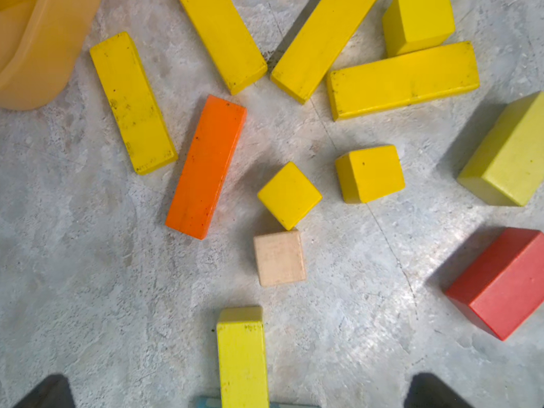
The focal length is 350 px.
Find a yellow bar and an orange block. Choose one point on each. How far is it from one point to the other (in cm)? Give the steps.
Yellow bar: at (338, 14), depth ≈ 22.7 cm
Orange block: at (222, 119), depth ≈ 23.1 cm
Gap across the image ≈ 10.0 cm
Depth gap = 23.1 − 22.7 = 0.4 cm
Straight-line distance = √(gap across the image² + depth gap²) = √(10.0² + 0.4²) = 10.0 cm
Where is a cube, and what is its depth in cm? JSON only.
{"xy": [523, 267], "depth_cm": 19.8}
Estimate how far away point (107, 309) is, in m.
0.248
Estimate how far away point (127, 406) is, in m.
0.245
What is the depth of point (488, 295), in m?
0.200
